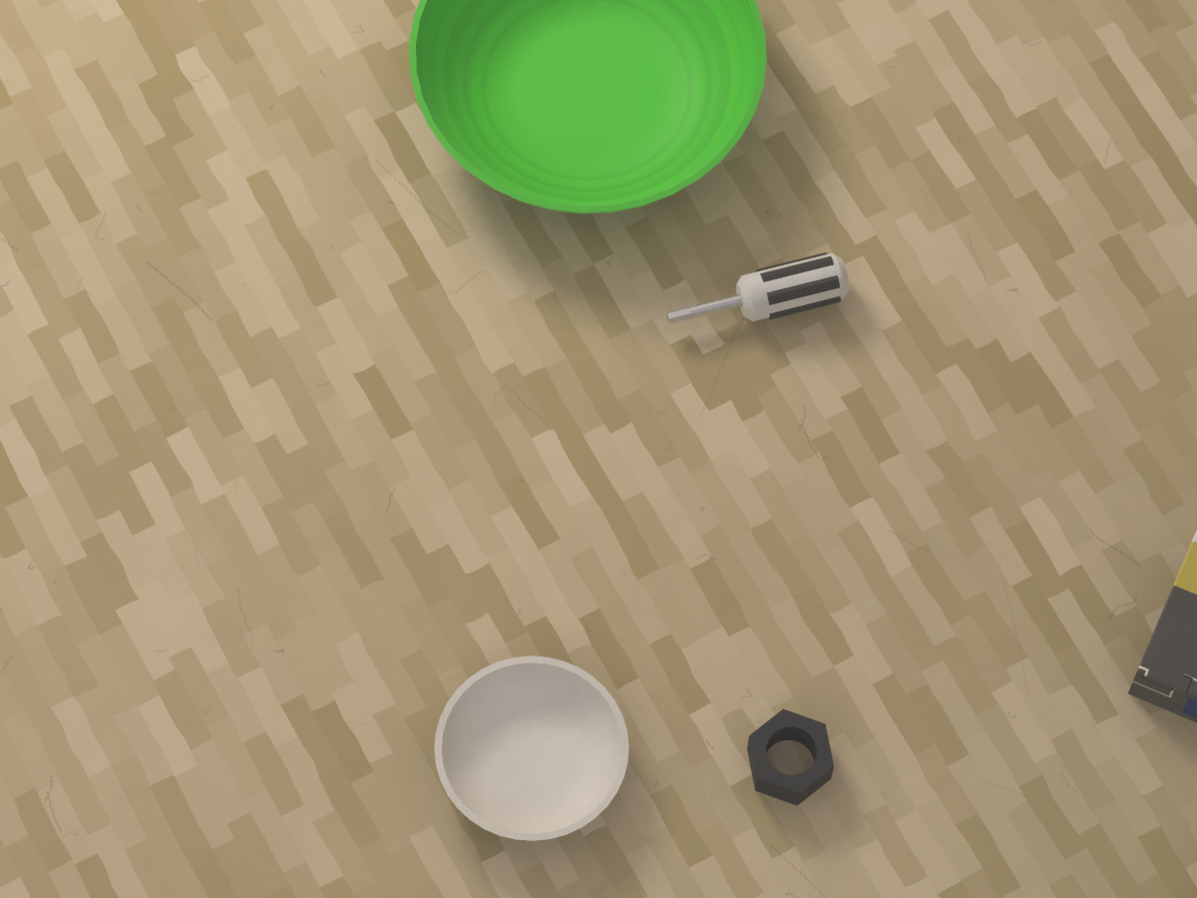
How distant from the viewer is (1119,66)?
5.808ft

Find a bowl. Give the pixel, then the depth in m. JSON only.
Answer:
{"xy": [588, 93], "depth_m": 1.756}

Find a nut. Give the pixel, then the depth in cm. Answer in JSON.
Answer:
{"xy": [802, 734], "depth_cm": 163.3}

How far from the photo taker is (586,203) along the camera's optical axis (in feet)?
5.63

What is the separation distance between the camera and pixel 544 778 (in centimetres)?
163.1

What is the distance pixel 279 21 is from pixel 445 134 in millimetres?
109

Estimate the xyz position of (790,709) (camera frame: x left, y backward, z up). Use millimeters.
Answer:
(-80, -1648, -109)

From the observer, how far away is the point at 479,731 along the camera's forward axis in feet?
5.37

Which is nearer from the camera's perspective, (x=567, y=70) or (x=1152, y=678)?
(x=1152, y=678)

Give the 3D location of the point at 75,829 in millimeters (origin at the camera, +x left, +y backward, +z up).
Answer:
(215, -1623, -156)

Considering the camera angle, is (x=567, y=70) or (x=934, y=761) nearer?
(x=934, y=761)

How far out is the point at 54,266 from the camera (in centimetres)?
172.4

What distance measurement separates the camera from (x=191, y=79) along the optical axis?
1.76 m

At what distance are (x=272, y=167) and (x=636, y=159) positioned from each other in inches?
6.32

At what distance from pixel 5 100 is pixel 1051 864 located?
570 millimetres

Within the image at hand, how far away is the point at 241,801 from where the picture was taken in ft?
5.34

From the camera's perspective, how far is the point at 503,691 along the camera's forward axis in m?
1.64

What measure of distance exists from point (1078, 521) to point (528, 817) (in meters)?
0.27
